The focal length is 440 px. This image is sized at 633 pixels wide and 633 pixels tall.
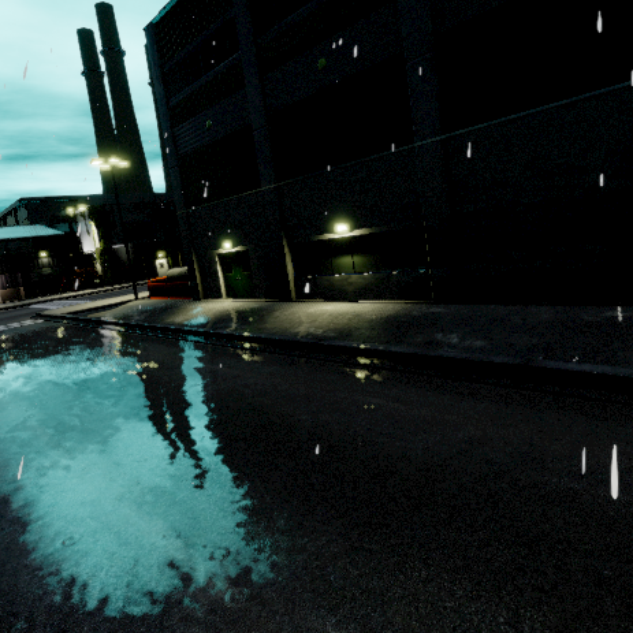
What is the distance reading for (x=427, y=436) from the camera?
593cm

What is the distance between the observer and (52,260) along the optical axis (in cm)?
5835

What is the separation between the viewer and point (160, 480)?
19.4ft

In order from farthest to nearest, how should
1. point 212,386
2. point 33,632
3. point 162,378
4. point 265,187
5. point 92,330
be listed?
point 92,330, point 265,187, point 162,378, point 212,386, point 33,632

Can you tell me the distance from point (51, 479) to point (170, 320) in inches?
603

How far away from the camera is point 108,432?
7843 mm

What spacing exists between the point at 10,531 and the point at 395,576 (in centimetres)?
447

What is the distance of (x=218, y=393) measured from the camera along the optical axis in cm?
904

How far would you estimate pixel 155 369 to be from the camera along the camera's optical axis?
11677mm

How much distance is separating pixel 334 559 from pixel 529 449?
2731 mm

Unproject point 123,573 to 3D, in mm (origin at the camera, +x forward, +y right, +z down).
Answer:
(4310, -1791, 2379)

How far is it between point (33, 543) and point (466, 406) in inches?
223

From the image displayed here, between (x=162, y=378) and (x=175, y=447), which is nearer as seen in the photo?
(x=175, y=447)

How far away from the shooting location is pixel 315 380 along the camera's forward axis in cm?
887

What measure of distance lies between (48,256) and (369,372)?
202 feet

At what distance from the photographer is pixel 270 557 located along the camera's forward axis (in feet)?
13.8

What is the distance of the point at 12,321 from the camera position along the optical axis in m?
30.4

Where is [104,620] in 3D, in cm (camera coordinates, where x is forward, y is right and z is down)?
(381, -173, 246)

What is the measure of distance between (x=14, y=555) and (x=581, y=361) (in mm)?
8925

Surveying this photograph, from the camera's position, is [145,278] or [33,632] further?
[145,278]

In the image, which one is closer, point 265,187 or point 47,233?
point 265,187

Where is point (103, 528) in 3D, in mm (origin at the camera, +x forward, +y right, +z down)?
(5075, -2347, 2319)

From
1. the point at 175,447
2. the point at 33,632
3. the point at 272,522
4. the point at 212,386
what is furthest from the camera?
the point at 212,386
